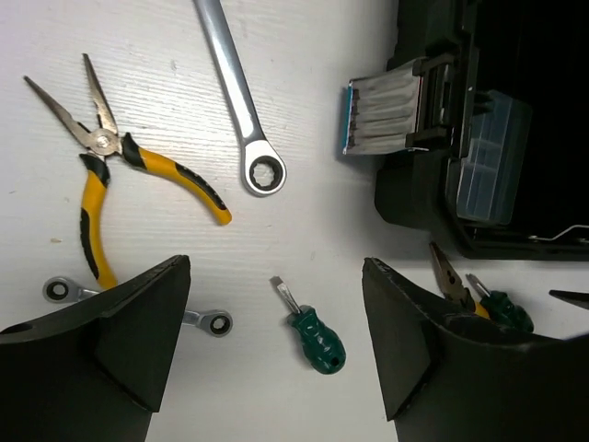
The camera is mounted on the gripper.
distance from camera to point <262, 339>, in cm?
31.3 centimetres.
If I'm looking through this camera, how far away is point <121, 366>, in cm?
9.1 centimetres.
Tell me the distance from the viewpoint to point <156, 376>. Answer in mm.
115 millimetres.
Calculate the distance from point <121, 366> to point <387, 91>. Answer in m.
0.257 metres.
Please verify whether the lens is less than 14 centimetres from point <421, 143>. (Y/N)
N.
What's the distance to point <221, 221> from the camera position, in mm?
285 millimetres.
